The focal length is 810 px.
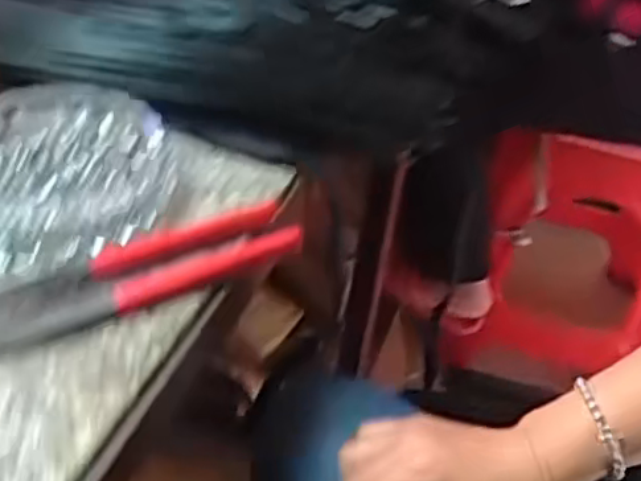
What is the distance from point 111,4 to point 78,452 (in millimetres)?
318

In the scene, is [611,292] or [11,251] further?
[611,292]

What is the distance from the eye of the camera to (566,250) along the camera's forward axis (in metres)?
1.70

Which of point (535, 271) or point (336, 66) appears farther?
point (535, 271)

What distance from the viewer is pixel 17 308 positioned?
0.37m

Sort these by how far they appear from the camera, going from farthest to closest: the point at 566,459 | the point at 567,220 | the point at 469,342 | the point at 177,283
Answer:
1. the point at 567,220
2. the point at 469,342
3. the point at 566,459
4. the point at 177,283

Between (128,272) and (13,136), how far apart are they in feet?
0.39

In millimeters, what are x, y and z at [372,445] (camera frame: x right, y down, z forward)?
(30, 119, 467)

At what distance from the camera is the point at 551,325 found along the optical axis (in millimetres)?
1415

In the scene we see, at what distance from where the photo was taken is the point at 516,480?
17.25 inches

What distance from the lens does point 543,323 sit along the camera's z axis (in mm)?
1412

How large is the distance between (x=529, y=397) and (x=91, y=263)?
112.5 centimetres

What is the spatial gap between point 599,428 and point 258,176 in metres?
0.24

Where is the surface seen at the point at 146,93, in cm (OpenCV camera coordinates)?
(-10.4, -8.8, 48.3)

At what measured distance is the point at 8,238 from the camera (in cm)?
39.7

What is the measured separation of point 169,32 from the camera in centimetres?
51.5

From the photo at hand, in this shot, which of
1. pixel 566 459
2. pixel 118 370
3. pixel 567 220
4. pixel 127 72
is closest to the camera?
pixel 118 370

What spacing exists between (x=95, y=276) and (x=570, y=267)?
4.912ft

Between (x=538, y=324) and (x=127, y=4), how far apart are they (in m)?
1.05

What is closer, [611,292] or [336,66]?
[336,66]

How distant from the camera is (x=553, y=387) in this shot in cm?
138.9

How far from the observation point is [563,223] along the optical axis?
162.6cm

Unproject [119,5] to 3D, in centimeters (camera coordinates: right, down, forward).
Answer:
(-13.1, -15.3, 52.8)
